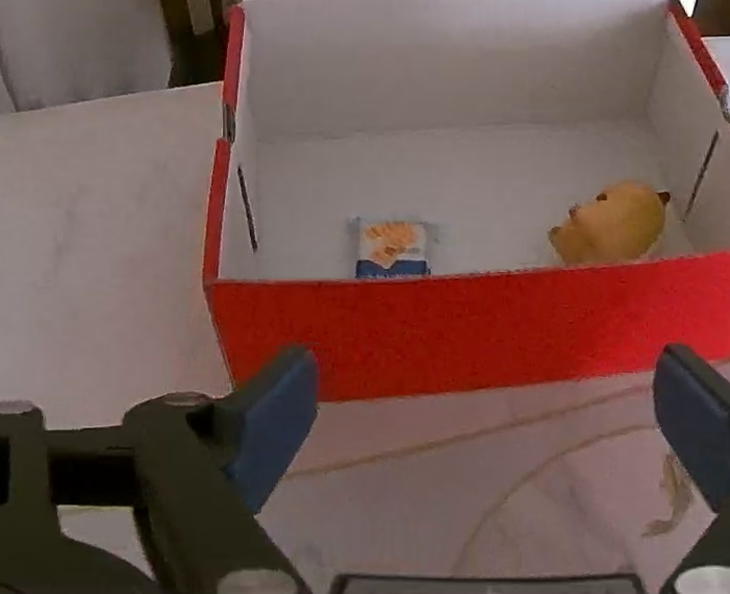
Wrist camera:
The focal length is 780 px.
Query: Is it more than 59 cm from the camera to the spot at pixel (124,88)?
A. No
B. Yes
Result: B.
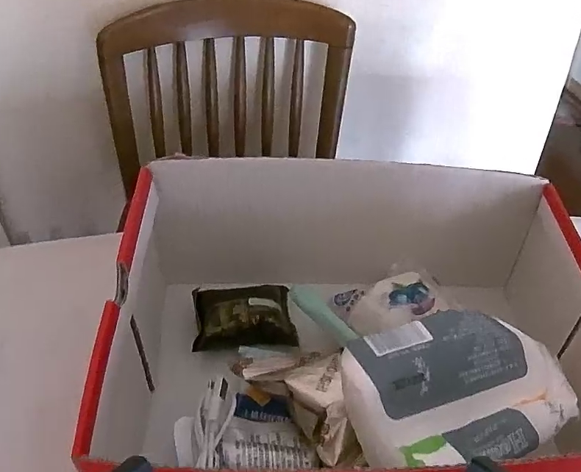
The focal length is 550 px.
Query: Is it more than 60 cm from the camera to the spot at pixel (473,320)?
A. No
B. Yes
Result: A.
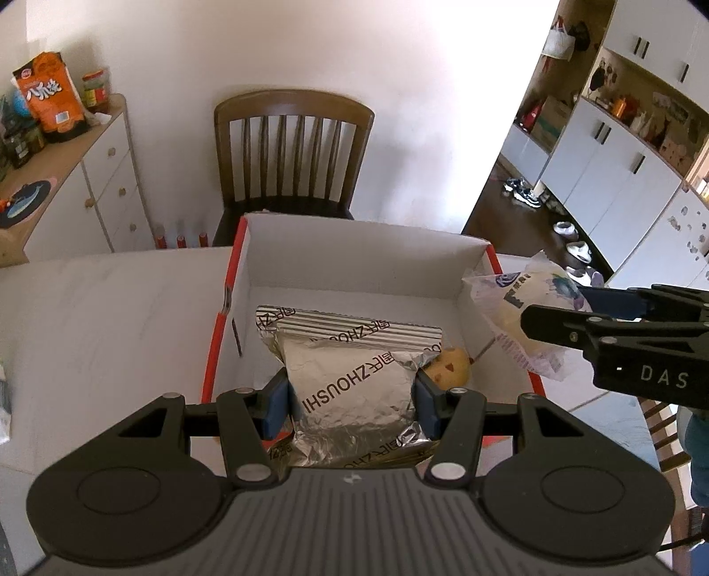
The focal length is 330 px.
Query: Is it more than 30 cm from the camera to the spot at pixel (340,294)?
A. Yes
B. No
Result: A.
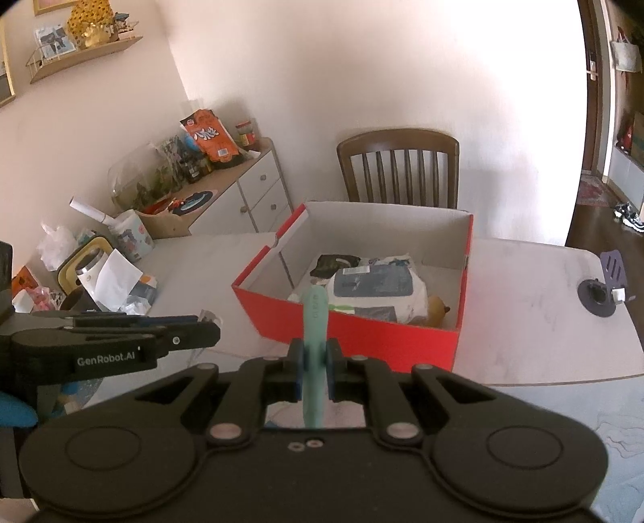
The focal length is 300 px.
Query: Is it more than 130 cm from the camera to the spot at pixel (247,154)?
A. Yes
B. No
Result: B.
